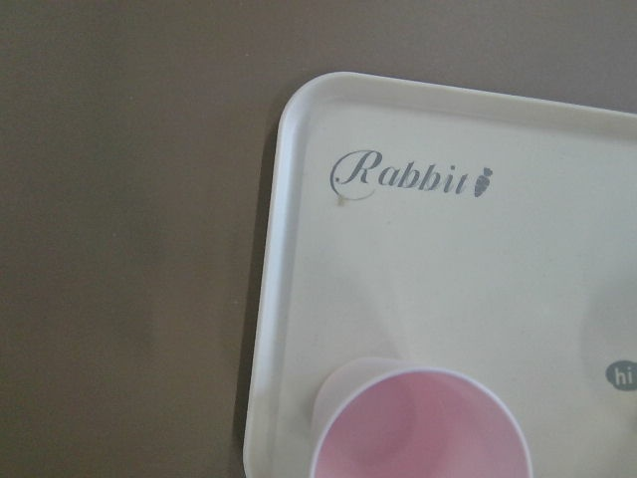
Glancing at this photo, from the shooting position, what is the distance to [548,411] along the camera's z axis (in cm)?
24.3

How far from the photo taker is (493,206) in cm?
24.9

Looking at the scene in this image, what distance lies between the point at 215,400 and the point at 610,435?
20.9cm

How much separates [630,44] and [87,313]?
33.2cm

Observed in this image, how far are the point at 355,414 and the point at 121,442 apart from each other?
113 millimetres

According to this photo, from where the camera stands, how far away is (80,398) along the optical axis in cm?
22.0

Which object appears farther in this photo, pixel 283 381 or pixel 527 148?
pixel 527 148

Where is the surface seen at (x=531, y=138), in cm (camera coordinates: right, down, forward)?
(11.7, -5.7, 25.5)

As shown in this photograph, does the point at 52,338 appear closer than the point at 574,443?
Yes

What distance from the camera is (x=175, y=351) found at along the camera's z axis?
8.91 inches

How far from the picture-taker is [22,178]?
22.5 cm

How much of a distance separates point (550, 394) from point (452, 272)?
0.273 ft

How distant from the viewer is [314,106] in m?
0.240

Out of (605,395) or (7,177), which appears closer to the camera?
(7,177)

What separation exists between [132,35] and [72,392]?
180mm

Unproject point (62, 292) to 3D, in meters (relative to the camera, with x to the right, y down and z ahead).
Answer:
(-0.124, 0.024, 0.223)

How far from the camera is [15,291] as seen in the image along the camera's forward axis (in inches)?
8.69

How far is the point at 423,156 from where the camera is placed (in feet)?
0.811

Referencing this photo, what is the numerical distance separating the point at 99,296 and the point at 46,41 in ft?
0.430

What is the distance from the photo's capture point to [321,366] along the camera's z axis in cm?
23.2

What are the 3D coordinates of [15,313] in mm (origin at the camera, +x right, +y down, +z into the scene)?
(-145, 34, 220)
